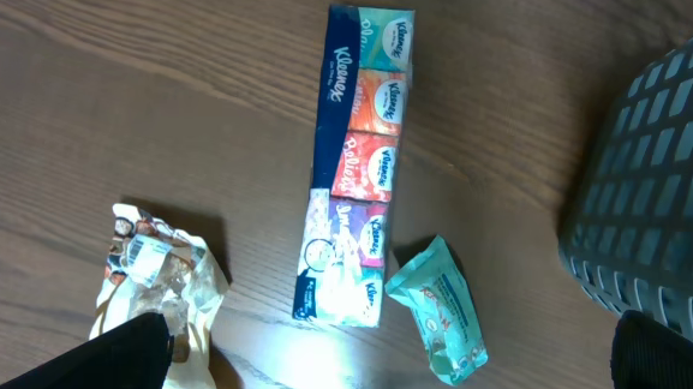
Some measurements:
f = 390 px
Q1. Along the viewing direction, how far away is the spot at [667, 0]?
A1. Approx. 38.0 cm

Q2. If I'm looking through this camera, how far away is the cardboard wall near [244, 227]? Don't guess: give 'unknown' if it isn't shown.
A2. unknown

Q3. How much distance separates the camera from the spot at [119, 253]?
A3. Approx. 37.6 cm

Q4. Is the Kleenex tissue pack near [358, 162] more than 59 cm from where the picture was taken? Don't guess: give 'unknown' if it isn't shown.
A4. No

